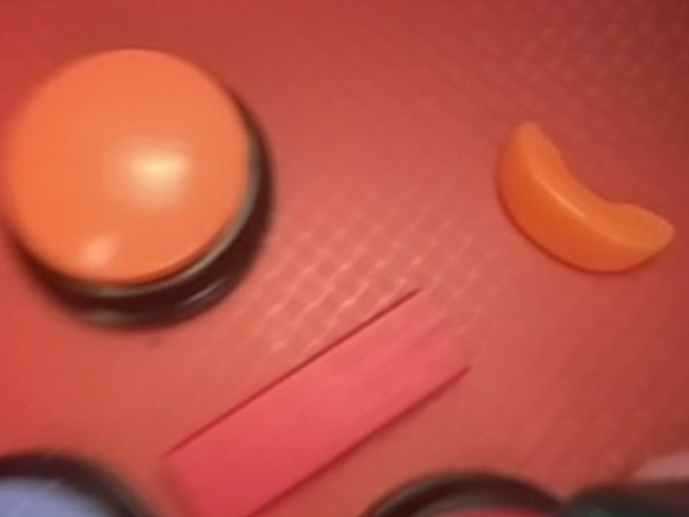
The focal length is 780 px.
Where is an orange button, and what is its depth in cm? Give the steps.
Pixel: (128, 171)
Endpoints: (38, 263), (218, 83)
Span in the image = sqrt((218 - 38)^2 + (263 - 83)^2) = 255 px
Actual span ≈ 7.5 cm
Distance = focal length * actual span / span in the image = 780 * 7.5 / 255 = 22.9 cm
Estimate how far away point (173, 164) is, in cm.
22.4
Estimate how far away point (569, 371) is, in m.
0.249
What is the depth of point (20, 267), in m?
0.254
